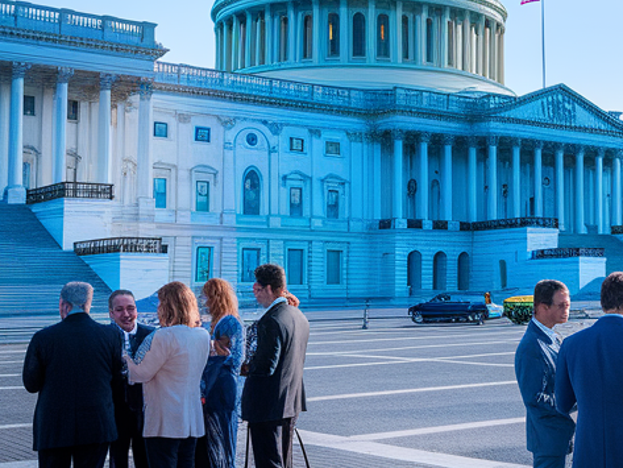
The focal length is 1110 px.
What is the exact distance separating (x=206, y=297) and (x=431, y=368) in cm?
1640

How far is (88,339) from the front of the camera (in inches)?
356

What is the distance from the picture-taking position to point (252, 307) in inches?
2482

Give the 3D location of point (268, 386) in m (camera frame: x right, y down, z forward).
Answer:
(-0.32, 1.22, 9.09)

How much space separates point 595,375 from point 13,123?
191ft

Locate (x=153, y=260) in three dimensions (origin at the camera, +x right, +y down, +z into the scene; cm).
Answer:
(-689, 115, 5161)

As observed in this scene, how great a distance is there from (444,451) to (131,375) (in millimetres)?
5857

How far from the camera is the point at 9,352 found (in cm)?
3213

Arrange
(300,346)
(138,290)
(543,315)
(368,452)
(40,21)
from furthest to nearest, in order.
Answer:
(40,21)
(138,290)
(368,452)
(300,346)
(543,315)

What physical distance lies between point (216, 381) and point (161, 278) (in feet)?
143

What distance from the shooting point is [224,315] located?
9.80 metres

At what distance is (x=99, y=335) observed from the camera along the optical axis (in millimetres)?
9127

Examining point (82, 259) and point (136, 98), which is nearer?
point (82, 259)

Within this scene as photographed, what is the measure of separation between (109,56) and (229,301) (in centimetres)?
5594

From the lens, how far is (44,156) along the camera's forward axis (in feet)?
212

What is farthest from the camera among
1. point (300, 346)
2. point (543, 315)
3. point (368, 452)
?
point (368, 452)

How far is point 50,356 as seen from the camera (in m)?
9.03

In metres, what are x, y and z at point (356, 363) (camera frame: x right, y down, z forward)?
(1.13, 3.16, 27.48)

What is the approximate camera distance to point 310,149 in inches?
3172

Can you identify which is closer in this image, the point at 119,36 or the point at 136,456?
the point at 136,456

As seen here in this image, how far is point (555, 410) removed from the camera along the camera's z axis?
737 cm

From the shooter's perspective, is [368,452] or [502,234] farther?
[502,234]

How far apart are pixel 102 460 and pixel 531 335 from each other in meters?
3.73
